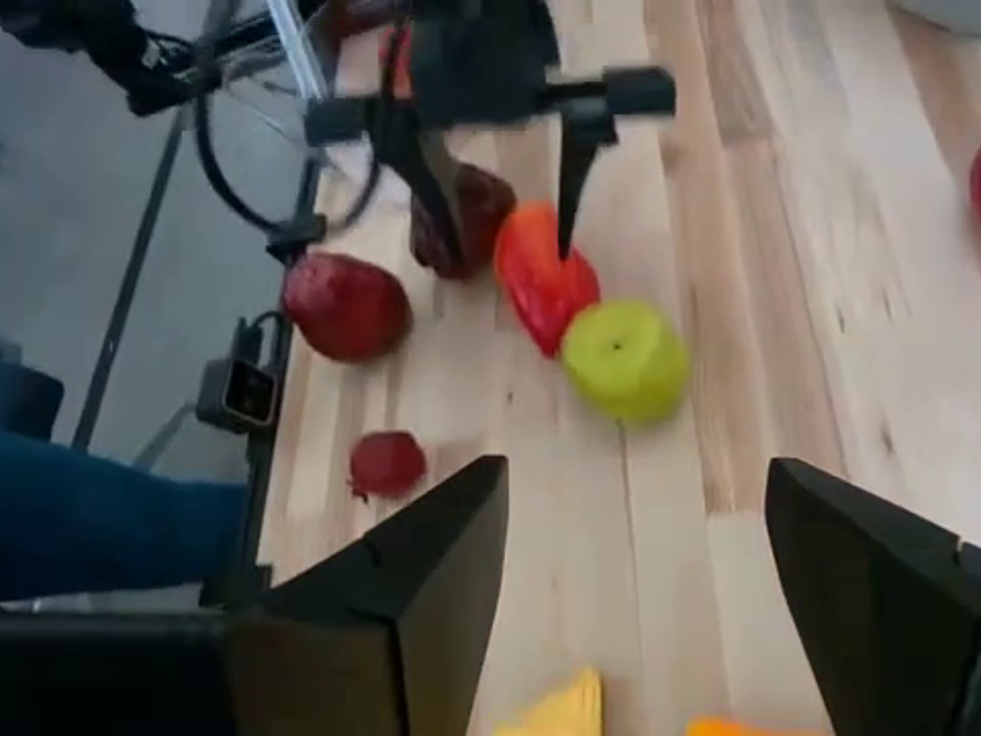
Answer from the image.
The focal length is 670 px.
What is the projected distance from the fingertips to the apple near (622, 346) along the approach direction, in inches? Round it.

The gripper's remaining advance to be level with the apple near (622, 346) is 10 in.

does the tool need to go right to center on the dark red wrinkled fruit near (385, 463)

No.

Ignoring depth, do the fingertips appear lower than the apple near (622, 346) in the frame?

Yes.

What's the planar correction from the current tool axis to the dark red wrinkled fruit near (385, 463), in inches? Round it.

In the gripper frame, pointing the fingers straight at the dark red wrinkled fruit near (385, 463) calls for a shift of 5 in left and 6 in down.

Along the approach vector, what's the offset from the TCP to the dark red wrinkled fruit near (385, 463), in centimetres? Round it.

Along the gripper's pointing direction, the dark red wrinkled fruit near (385, 463) lies ahead of the fingertips by 27 cm.

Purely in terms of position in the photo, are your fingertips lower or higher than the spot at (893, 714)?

The fingertips are higher in the photo.

